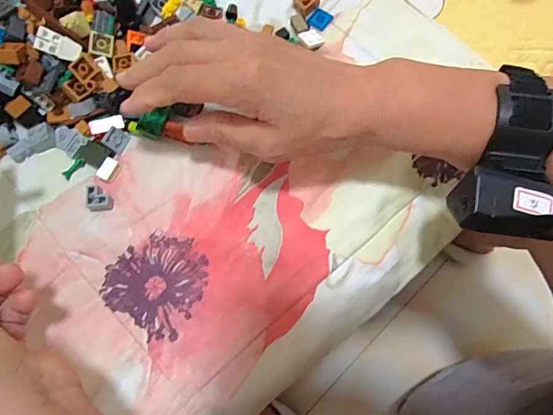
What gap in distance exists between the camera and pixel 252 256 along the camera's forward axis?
29.8cm

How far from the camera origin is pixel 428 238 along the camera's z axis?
326 mm

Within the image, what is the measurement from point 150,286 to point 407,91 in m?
0.209

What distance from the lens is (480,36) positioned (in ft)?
1.144

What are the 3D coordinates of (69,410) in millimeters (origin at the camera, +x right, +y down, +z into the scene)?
(-92, 90, 191)

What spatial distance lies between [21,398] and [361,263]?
0.213 m

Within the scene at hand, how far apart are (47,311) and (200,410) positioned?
0.123 m

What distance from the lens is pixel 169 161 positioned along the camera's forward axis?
31.6 centimetres

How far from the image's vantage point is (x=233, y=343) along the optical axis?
0.938ft

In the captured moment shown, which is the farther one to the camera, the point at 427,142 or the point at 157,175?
the point at 157,175

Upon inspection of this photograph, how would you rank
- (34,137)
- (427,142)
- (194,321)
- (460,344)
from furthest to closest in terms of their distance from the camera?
1. (460,344)
2. (34,137)
3. (194,321)
4. (427,142)

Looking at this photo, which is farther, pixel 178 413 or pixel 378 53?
pixel 378 53

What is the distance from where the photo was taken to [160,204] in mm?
310

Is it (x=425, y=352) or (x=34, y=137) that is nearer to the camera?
(x=34, y=137)

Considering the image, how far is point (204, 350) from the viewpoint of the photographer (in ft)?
0.930

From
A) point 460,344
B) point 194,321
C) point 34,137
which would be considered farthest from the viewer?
point 460,344

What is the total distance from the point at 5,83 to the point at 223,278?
0.215 m

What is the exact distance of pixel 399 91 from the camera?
0.834 ft

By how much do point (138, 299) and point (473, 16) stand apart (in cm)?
34.4

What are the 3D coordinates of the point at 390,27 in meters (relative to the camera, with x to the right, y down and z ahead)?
(0.092, -0.145, 0.345)

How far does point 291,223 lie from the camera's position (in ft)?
1.008

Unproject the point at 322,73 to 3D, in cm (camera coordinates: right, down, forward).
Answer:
(2.7, -7.9, 25.3)

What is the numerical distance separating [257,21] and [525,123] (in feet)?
0.709
